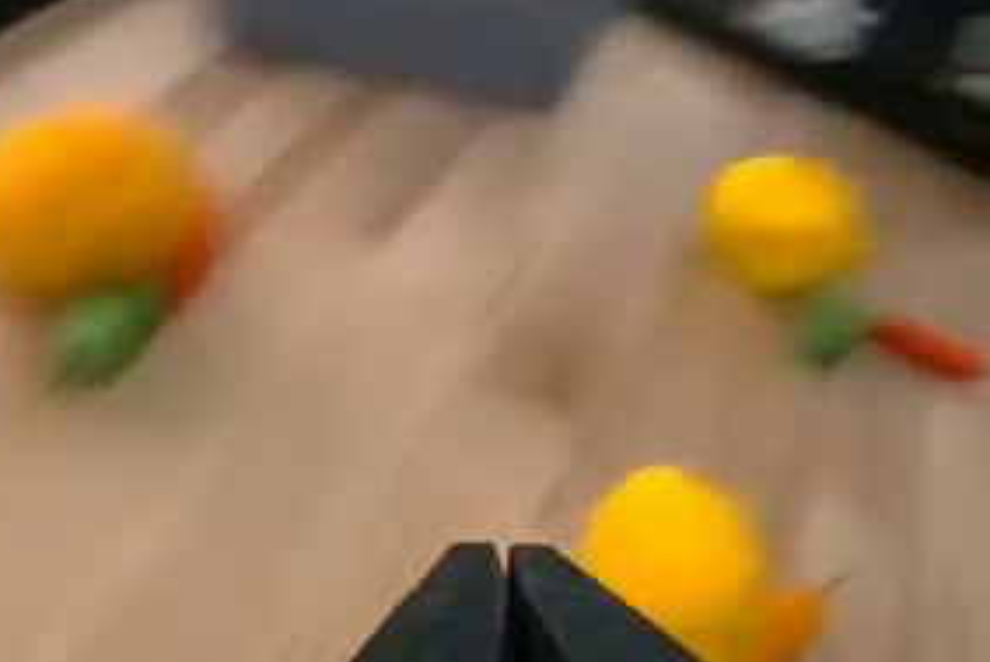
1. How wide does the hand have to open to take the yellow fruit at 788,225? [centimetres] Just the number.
6.6
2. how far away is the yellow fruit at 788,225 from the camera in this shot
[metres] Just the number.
0.469
